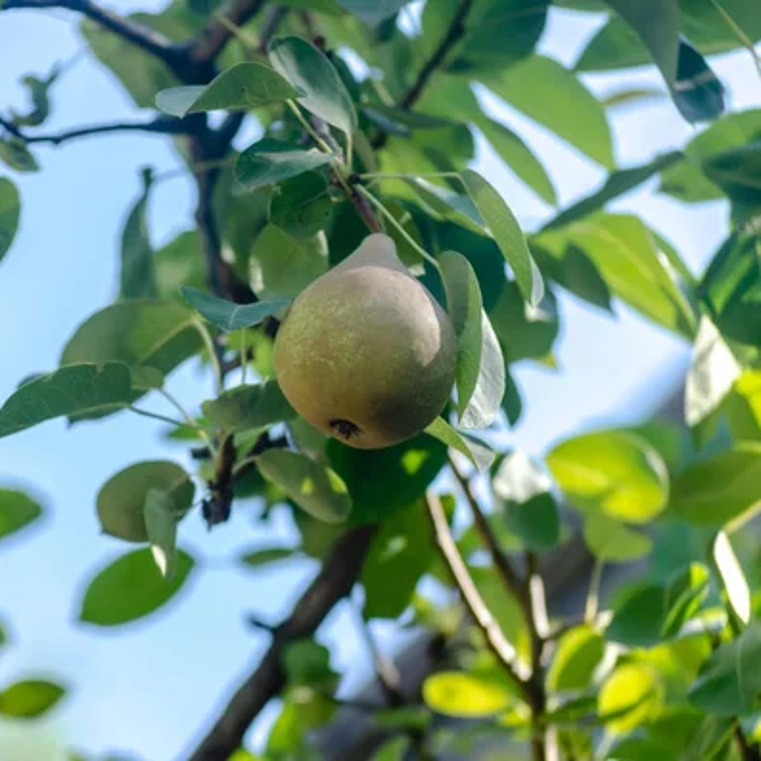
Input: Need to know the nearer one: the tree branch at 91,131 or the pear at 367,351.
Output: The pear.
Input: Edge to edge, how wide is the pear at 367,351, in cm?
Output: Approximately 6.7 centimetres.
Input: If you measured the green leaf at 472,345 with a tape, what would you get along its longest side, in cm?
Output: Approximately 5.8 centimetres.
